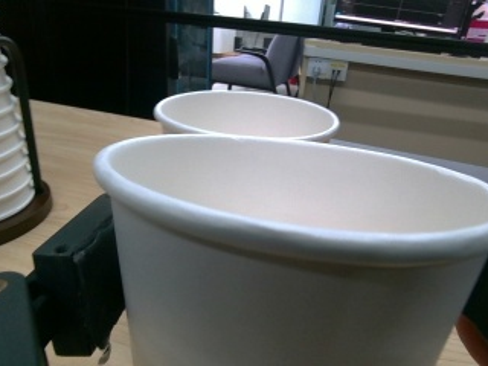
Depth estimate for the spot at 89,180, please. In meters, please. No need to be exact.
0.32 meters
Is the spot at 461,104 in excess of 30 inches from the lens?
yes
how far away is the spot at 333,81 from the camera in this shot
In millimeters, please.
1456 millimeters
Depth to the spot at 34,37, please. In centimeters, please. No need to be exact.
133 centimeters
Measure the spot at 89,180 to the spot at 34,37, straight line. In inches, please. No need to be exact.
53 inches
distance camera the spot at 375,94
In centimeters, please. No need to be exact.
144 centimeters
